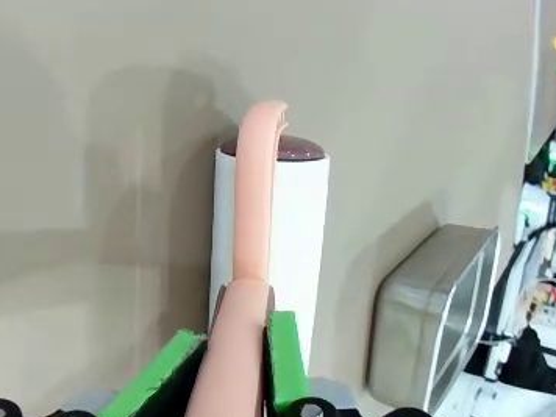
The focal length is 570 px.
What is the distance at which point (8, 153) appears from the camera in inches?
5.92

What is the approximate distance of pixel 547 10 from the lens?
5.913ft

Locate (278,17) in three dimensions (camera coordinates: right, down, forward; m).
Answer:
(0.001, -0.086, 0.249)

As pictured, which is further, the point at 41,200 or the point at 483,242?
the point at 483,242

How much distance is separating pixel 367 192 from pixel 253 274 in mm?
214

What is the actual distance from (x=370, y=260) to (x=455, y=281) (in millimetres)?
64

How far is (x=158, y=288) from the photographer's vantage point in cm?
21.8

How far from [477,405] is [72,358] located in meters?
0.86

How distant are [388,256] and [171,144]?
257mm

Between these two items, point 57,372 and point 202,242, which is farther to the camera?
point 202,242

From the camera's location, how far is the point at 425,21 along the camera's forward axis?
15.97 inches

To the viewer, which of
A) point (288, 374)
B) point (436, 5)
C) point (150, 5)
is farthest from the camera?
point (436, 5)

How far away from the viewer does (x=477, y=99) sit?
22.69 inches

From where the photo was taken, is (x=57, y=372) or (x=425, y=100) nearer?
(x=57, y=372)

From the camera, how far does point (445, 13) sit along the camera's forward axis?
0.45 metres

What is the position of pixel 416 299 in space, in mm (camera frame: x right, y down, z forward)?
(99, 65, 396)

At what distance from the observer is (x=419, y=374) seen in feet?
1.29

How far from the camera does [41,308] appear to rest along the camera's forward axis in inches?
6.71

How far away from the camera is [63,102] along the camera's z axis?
0.16 metres

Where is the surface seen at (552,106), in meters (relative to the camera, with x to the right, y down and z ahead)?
(1.133, -0.406, 2.129)

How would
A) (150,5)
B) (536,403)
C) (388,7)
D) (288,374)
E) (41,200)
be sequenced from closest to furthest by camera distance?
(288,374) → (41,200) → (150,5) → (388,7) → (536,403)

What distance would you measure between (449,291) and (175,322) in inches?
8.77

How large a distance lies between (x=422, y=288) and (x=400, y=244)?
0.174 ft
